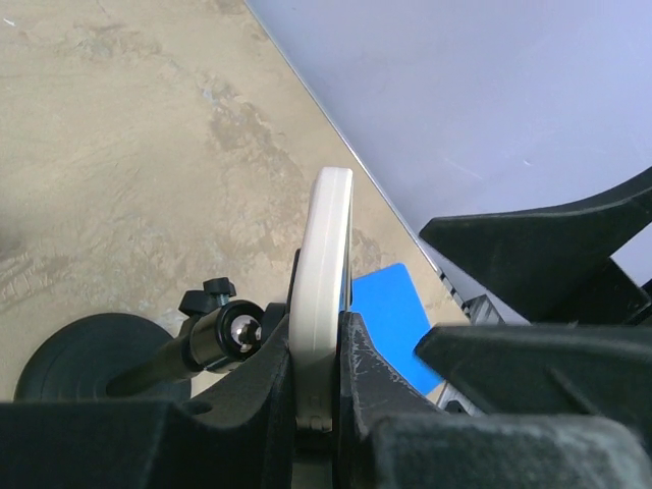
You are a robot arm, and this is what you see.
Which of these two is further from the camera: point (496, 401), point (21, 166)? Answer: Point (21, 166).
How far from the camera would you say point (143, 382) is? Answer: About 10.6 inches.
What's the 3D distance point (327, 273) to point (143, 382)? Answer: About 8.2 inches.
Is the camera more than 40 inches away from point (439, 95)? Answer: No.
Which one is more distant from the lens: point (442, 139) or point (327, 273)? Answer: Point (442, 139).
